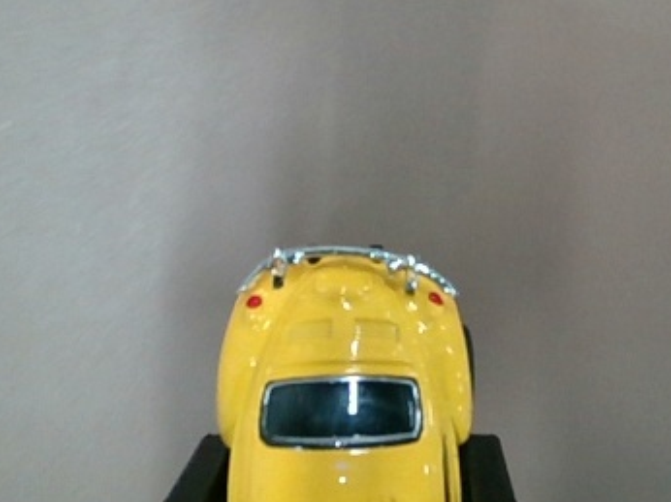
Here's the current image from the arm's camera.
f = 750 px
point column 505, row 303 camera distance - 27cm
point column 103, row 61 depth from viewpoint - 24cm
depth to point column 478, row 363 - 27cm
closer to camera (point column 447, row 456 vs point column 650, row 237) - Point column 447, row 456
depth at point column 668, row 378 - 28cm
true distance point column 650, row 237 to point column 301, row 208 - 13cm
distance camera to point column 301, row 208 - 26cm
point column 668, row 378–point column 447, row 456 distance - 18cm
